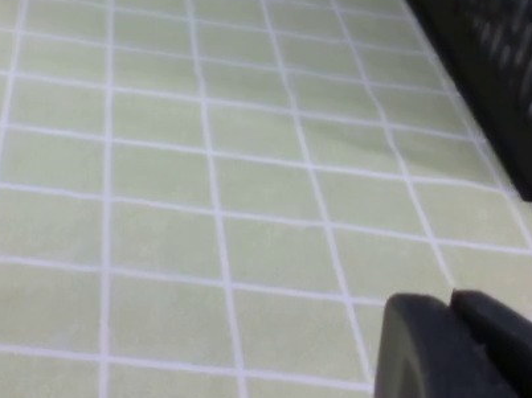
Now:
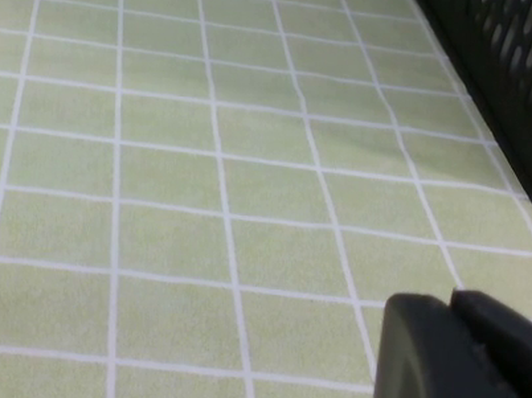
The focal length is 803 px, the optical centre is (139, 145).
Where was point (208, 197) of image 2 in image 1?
[199, 195]
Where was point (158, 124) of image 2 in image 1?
[148, 122]
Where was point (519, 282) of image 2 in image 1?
[509, 278]
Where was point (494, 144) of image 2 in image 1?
[484, 142]
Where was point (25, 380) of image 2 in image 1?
[18, 378]
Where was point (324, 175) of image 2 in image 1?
[315, 172]
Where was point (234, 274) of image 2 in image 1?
[226, 271]
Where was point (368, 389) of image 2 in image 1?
[361, 387]
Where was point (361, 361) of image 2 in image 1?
[354, 358]
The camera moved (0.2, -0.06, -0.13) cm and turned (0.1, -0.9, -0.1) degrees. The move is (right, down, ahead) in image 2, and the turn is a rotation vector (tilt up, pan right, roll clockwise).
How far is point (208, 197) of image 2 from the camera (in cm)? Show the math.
In image 1: (199, 195)
Lens distortion: small
Without the rotation = (199, 195) rotated by (-0.1, 0.9, 0.1) degrees = (212, 197)
Parallax in x = 212 - 208 = 4 px, too small to triangulate
Depth ~ 36.6 cm
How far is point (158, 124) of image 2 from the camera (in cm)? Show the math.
In image 1: (148, 122)
Lens distortion: small
Without the rotation = (148, 122) rotated by (-0.1, 0.9, 0.1) degrees = (161, 123)
Parallax in x = 161 - 158 = 3 px, too small to triangulate
Depth ~ 40.3 cm
